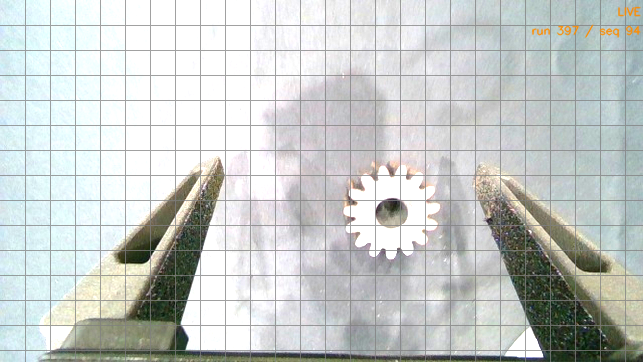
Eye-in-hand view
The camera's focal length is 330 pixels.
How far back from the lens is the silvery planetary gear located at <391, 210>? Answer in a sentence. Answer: From the lens, the silvery planetary gear located at <391, 210> is about 5.9 inches away.
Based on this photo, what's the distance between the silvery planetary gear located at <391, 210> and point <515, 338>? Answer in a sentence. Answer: The vector from the silvery planetary gear located at <391, 210> to point <515, 338> has a length of 4.5 inches.
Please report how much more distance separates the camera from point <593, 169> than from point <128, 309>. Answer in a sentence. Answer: Point <593, 169> is more remote from the camera than point <128, 309> by 4.1 inches.
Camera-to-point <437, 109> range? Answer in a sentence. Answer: The depth of point <437, 109> is 6.4 inches.
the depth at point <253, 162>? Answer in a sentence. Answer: The estimated depth of point <253, 162> from the camera is 6.6 inches.
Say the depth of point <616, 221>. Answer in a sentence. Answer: The estimated depth of point <616, 221> from the camera is 6.8 inches.
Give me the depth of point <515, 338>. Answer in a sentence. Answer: The camera sees point <515, 338> at a depth of 7.3 inches.
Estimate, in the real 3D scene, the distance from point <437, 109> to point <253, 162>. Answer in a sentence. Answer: Measured in 3D, the distance from point <437, 109> to point <253, 162> is 3.8 inches.
